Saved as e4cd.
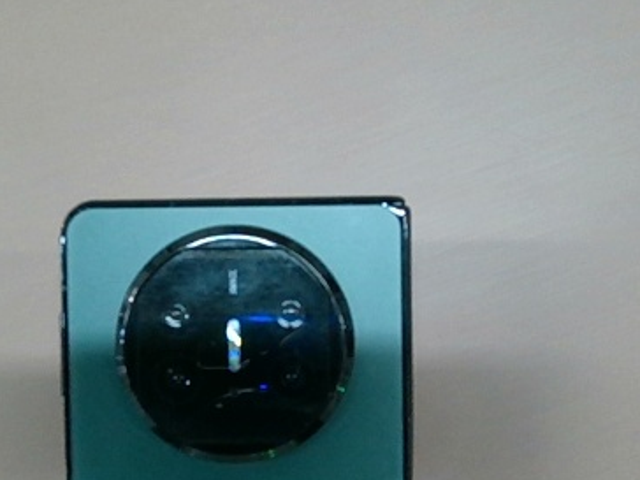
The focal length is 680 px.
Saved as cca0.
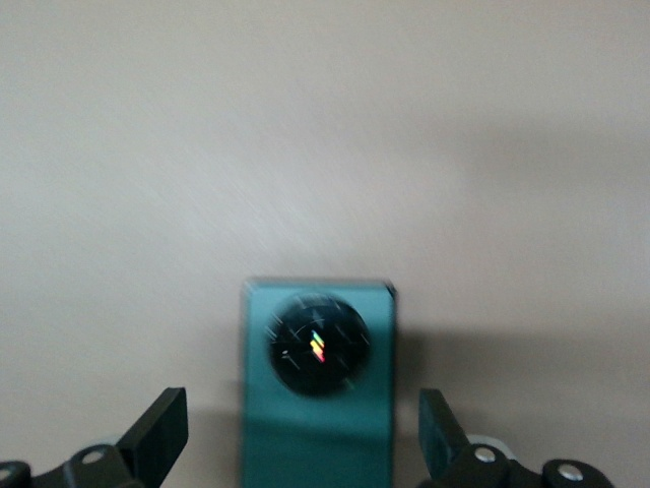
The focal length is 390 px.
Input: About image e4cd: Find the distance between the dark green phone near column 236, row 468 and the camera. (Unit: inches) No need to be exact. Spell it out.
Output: Five inches
